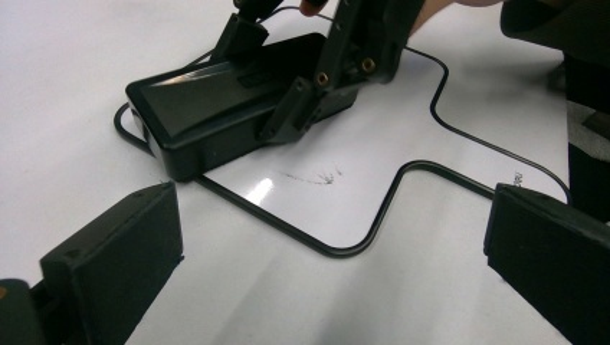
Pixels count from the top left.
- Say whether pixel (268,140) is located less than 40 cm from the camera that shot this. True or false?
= true
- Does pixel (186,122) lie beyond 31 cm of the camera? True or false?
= false
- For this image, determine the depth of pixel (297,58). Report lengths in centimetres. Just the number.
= 18.2
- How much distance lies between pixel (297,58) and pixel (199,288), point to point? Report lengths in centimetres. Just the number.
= 13.2
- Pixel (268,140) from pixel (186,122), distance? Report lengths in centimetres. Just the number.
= 4.0
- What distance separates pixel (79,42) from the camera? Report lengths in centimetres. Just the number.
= 23.0
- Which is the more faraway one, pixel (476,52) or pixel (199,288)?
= pixel (476,52)
